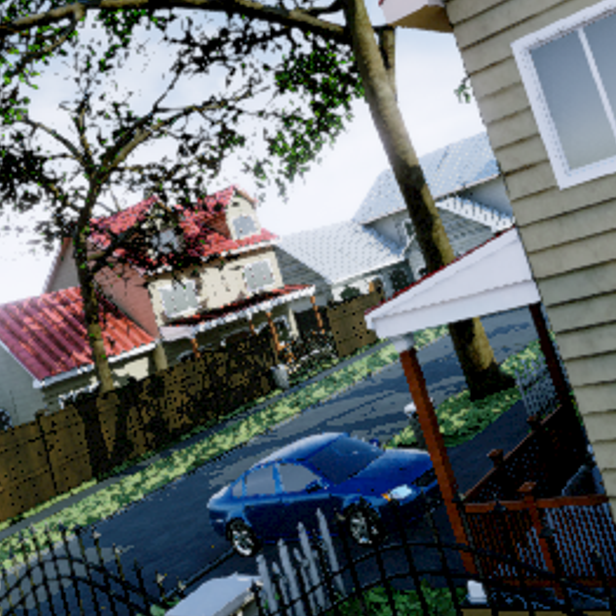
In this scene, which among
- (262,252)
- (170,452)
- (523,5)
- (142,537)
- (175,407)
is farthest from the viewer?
(262,252)

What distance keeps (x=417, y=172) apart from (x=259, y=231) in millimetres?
21162

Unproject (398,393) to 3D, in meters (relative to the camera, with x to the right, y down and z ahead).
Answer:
(2.89, 2.42, 23.84)

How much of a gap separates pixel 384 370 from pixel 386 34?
14.1 metres

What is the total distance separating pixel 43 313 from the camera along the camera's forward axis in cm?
3349

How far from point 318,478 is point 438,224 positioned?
7.47 meters

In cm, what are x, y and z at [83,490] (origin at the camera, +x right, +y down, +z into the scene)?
(-662, 517, 2530)

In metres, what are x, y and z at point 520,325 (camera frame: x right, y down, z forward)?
(8.28, 0.52, 28.90)

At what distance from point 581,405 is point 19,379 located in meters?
28.2

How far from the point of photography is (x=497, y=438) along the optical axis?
1524 cm

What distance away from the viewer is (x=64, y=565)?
17.9 m

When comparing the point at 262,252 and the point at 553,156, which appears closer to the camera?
the point at 553,156

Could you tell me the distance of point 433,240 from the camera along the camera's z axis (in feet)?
61.0

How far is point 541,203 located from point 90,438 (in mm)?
22225

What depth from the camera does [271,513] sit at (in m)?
13.4

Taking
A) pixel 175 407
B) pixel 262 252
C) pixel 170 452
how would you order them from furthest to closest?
1. pixel 262 252
2. pixel 175 407
3. pixel 170 452

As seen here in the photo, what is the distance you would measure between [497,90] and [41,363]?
27.3 meters

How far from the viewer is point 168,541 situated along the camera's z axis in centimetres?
1685

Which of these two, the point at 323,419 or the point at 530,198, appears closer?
the point at 530,198

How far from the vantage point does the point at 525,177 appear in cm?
659

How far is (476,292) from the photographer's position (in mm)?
7240

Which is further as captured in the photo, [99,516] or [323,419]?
[323,419]

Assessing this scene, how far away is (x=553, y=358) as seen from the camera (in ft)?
34.3
